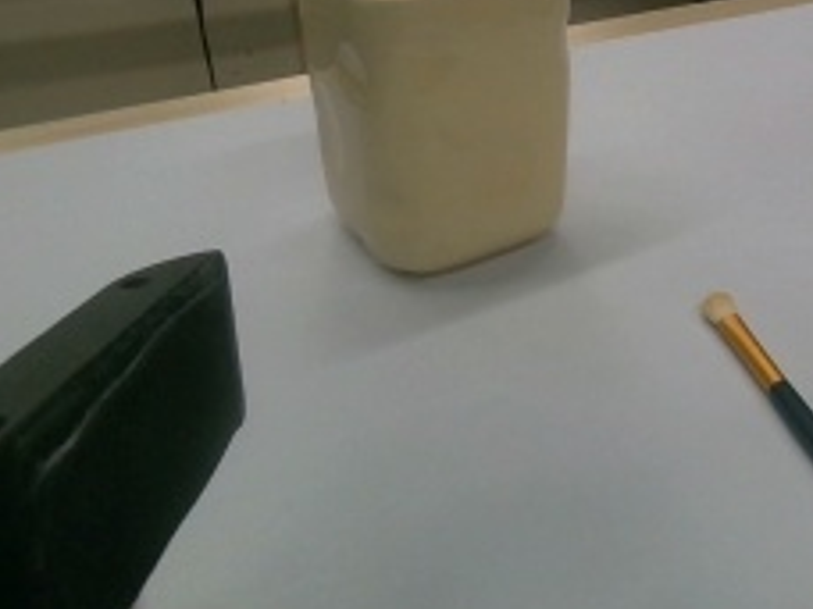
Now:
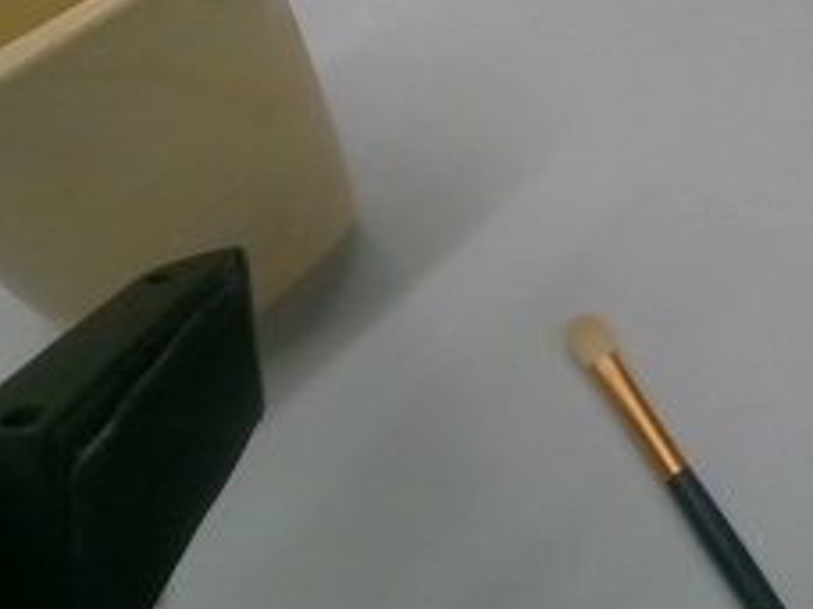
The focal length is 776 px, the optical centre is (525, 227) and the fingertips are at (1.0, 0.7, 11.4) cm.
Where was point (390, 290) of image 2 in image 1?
[573, 269]
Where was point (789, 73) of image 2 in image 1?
out of view
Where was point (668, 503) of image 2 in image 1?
[768, 403]
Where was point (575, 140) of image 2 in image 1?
[728, 216]
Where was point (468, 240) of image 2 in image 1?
[637, 252]
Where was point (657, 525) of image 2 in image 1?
[758, 416]
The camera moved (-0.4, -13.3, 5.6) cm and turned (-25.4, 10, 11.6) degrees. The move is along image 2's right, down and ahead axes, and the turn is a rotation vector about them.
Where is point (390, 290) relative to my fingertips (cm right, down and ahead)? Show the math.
In image 1: (573, 269)
Lens distortion: small
Corrected for the turn = (573, 269) rotated by (25.4, -10, -11.6) degrees = (405, -87)
Disparity in y = -87 − 290 = -377 px
Pixels from centre = -87 − 227 = -314 px
Depth = (focal length × move down − pixels from centre × move ahead) / disparity = (776 × (-13.3) − (-314) × 5.6) / (-377) = (-10320.8 − (-1758.4)) / (-377) = -8562.4 / (-377) = 22.7 cm
Right of the camera = (x − centre x) × depth / focal length = (390 − 525) × 22.7 / 776 = -3.9 cm
Down from the camera = (y − centre y) × depth / focal length = (290 − 227) × 22.7 / 776 = 1.8 cm
From the fingertips = (right, down, depth) − fingertips = (-3.9, 1.8, 22.7) − (1.0, 0.7, 11.4) = (-4.9, 1.1, 11.3) cm
Between the fingers? no
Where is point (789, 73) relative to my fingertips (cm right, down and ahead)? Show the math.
In image 1: out of view, so can't triangulate
Estimated depth ≈ 26.5 cm
Right of the camera = (x − centre x) × depth / focal length = (789 − 525) × 26.5 / 776 = 9.0 cm
Down from the camera = (y − centre y) × depth / focal length = (73 − 227) × 26.5 / 776 = -5.3 cm
From the fingertips = (right, down, depth) − fingertips = (9.0, -5.3, 26.5) − (1.0, 0.7, 11.4) = (8.0, -6.0, 15.1) cm
Between the fingers? no
